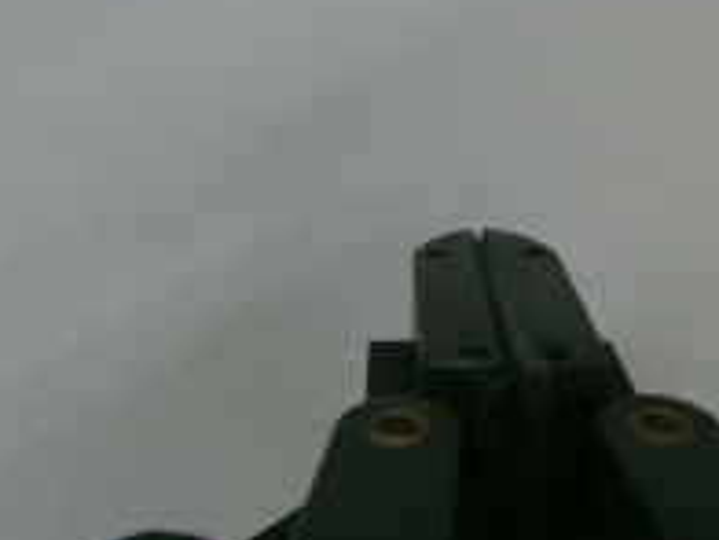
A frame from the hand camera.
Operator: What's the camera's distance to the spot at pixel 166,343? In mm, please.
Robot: Approx. 154 millimeters.
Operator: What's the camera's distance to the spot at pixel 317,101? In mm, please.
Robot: Approx. 169 millimeters.
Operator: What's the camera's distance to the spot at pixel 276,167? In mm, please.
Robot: Approx. 164 millimeters.
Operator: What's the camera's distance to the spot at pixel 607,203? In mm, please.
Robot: Approx. 154 millimeters.
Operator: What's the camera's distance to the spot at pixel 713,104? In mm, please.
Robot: Approx. 160 millimeters.
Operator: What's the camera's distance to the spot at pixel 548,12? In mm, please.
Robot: Approx. 172 millimeters.
